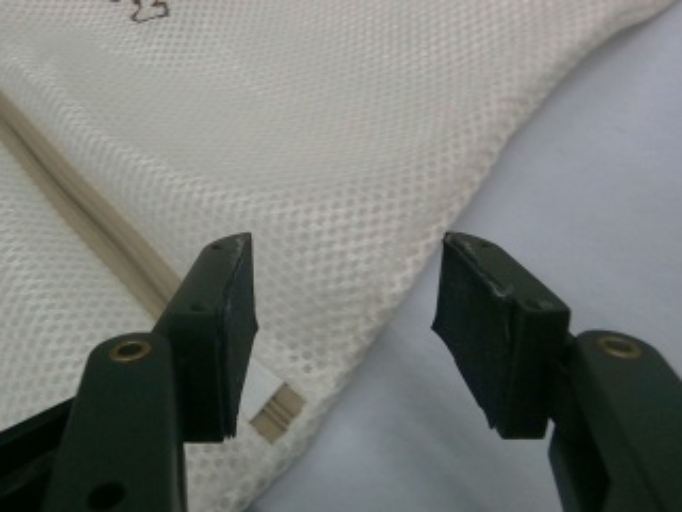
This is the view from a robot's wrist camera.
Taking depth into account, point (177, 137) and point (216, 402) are 139mm apart.
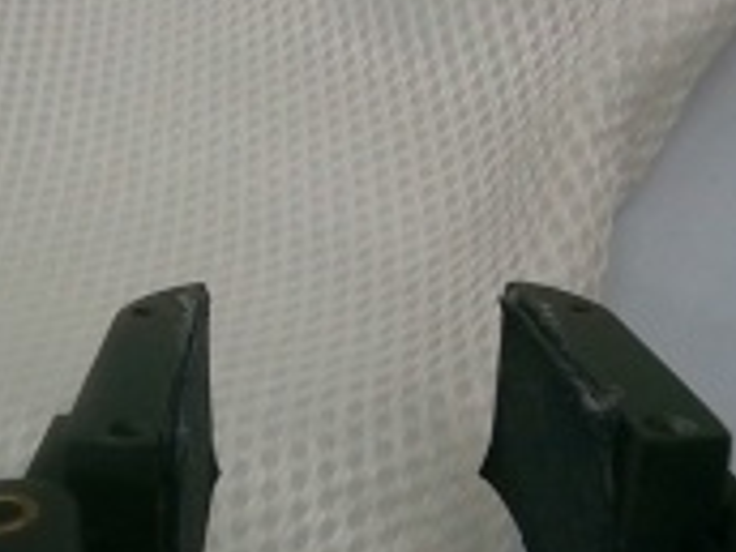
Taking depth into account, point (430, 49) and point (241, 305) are 65mm apart.
